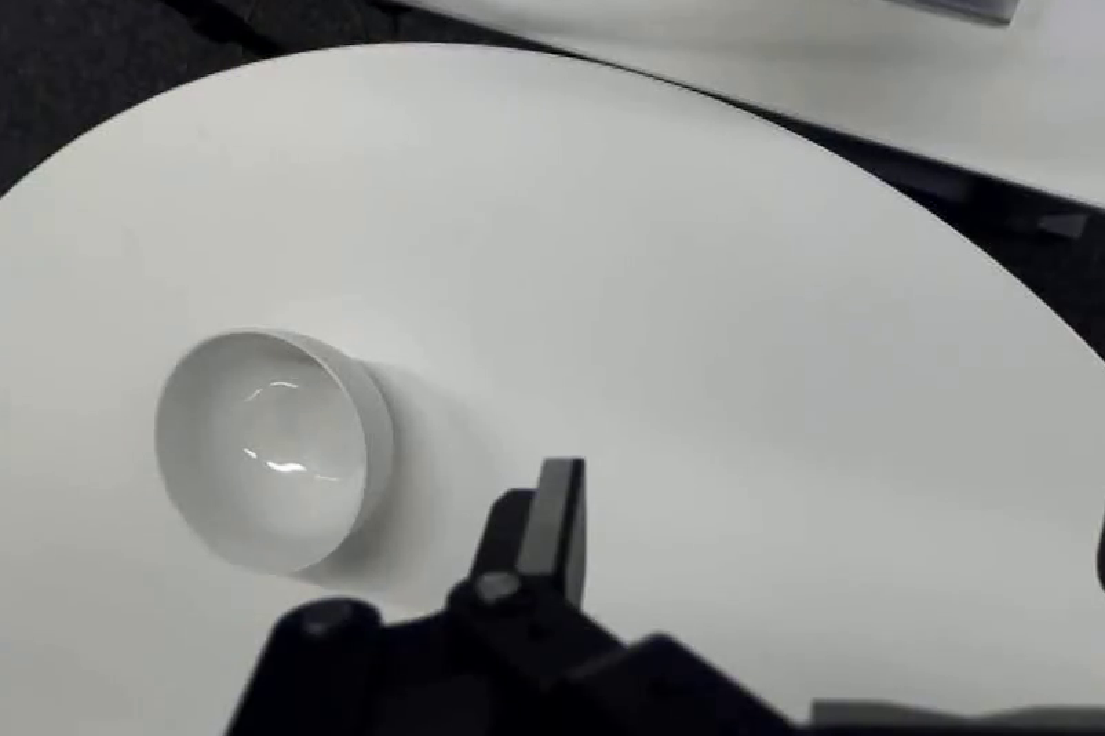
Tell me how wide the bowl at <273, 422> is. [mm] -> 152 millimeters
